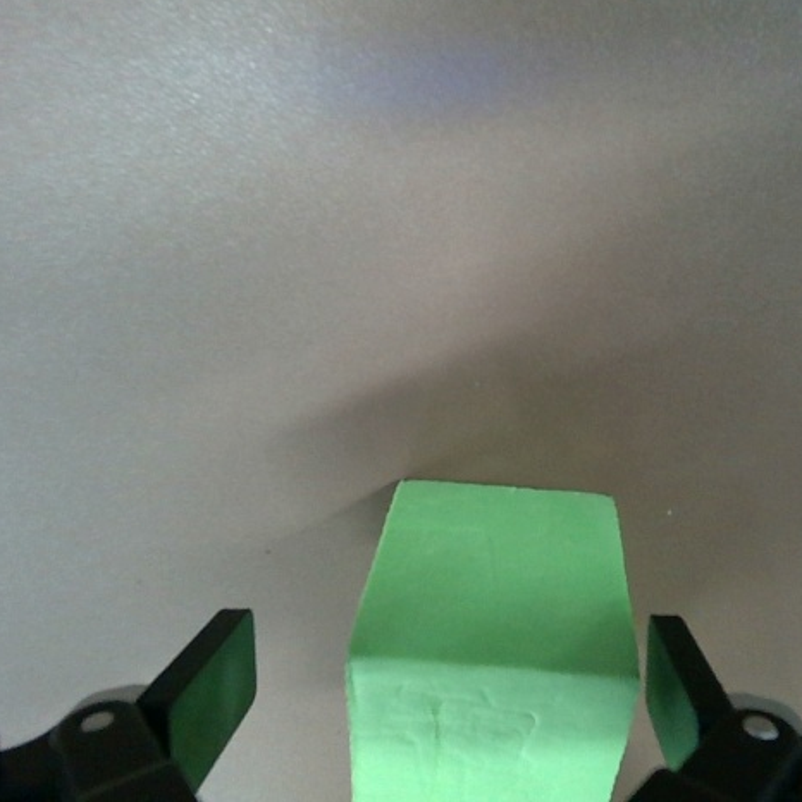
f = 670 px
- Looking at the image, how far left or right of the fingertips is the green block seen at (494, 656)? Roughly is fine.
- Right: 0.01 m.
